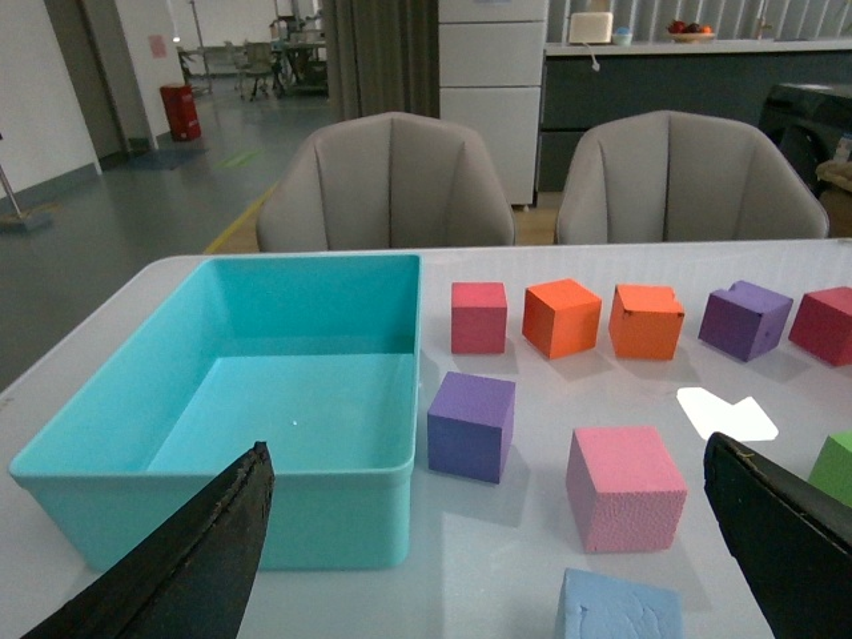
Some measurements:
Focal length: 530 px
(1) How much jaw opening does the pink cube at (481, 309) require? Tell me briefly.
Solution: Somewhere near 58 mm.
(2) check: width of the purple cube at (743, 320) < 100 mm? Write 1 for yes and 0 for no.
Solution: 1
(3) In the real world, how wide is the block at (626, 485)? Answer in a sentence.
Solution: I'd put it at 85 mm.
(4) Can you estimate how far the block at (626, 485) is from the purple cube at (743, 320)? Tell me briefly.
Solution: Close to 307 mm.
